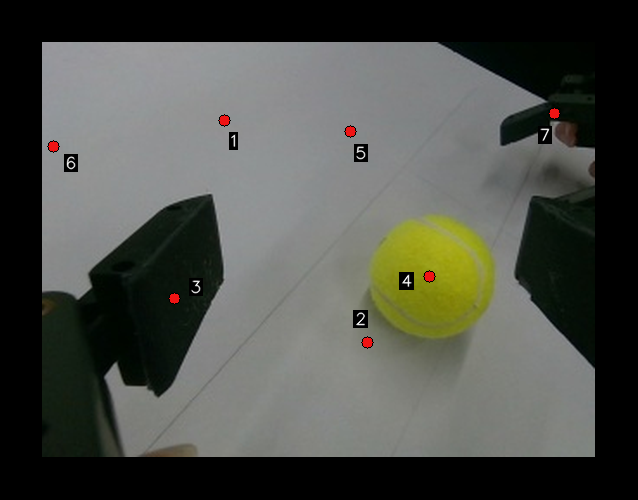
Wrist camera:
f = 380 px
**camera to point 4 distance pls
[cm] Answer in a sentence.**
The camera sees point 4 at a depth of 17.4cm.

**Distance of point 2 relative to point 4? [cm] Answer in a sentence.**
The distance from point 4 to point 2 is 6.0cm.

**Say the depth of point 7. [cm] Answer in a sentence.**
As far as I can tell, point 7 is 28.7cm from the camera.

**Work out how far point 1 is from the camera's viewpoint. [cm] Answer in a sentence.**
The distance from the camera to point 1 is 29.5cm.

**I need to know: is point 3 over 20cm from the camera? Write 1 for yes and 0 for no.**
0

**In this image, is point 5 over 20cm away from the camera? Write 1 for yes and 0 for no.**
1

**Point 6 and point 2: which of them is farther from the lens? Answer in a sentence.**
Of point 6 and point 2, the more distant from the viewpoint is point 6.

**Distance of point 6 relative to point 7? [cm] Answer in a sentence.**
The estimated distance from point 6 to point 7 is 36.3cm.

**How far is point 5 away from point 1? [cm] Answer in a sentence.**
The 3D distance between point 5 and point 1 comes to 10.4cm.

